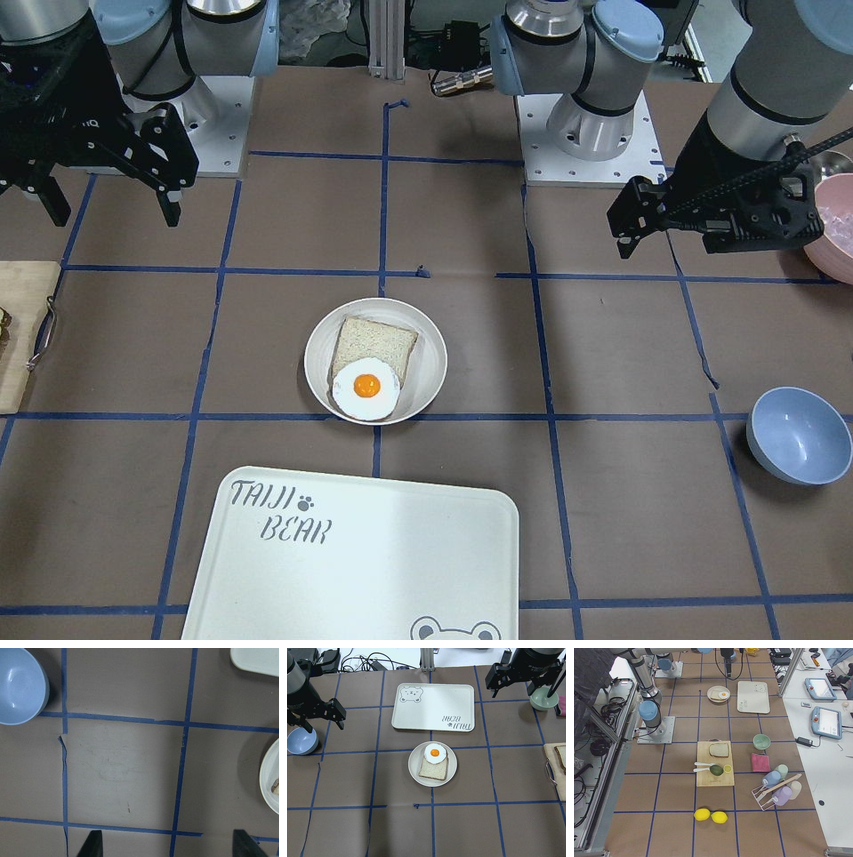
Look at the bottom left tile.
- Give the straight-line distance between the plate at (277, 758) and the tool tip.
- 36.8 centimeters
